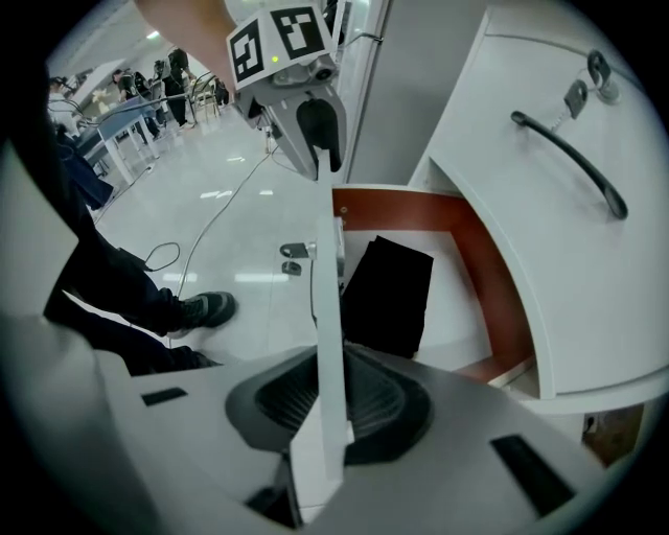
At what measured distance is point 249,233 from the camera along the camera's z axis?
2.017 ft

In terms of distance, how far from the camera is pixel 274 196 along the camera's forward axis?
2.415ft

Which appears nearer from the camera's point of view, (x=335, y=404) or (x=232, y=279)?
(x=335, y=404)

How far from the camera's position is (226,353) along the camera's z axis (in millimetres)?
405

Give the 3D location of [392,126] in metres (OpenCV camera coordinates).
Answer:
(0.192, -0.499, 0.427)

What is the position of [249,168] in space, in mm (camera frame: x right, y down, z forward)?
(-572, -649, 845)

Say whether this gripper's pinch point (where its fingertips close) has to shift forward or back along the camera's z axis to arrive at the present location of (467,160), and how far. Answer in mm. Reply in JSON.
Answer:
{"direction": "forward", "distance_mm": 21}

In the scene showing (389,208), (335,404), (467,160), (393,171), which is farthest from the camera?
(393,171)

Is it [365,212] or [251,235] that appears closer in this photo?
[365,212]

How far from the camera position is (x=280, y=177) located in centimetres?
82.3

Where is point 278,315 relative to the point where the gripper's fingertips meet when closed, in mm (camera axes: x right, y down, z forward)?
(-185, 98, 379)

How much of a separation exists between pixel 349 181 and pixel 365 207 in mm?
448

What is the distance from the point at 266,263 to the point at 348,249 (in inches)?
15.56

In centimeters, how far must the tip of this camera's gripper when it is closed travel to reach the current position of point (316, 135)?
24.5

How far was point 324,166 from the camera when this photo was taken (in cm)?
15.8

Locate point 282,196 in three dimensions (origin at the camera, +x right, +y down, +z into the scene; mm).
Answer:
(-280, -367, 743)

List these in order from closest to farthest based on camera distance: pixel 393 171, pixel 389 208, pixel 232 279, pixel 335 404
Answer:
pixel 335 404, pixel 389 208, pixel 232 279, pixel 393 171

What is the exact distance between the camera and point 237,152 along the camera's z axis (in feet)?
3.13

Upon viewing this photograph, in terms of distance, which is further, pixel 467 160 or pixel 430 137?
pixel 430 137

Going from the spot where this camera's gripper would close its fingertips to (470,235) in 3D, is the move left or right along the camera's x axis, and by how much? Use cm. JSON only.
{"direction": "right", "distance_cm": 27.3}

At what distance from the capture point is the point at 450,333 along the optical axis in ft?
0.73

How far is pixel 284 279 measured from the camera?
1.789ft

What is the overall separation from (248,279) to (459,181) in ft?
2.03

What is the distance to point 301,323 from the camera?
0.48 meters

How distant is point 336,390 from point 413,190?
278mm

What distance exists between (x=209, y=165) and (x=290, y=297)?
47.45 inches

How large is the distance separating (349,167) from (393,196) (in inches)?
17.20
